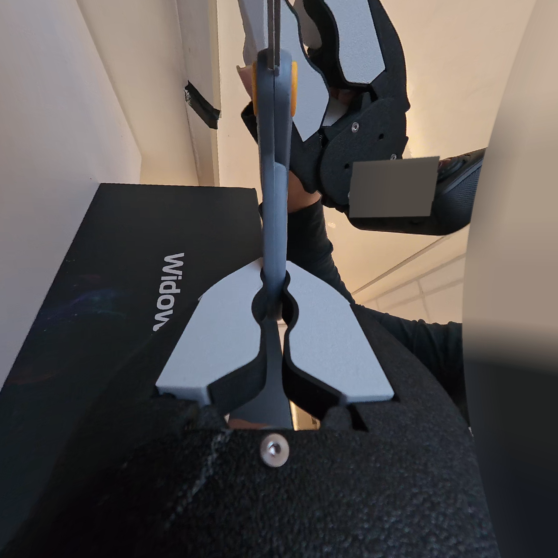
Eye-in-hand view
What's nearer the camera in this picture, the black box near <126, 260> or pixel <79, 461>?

pixel <79, 461>

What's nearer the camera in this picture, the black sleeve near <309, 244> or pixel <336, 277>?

the black sleeve near <309, 244>

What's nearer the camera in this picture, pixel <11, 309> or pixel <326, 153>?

pixel <326, 153>

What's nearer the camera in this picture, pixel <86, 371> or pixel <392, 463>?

pixel <392, 463>

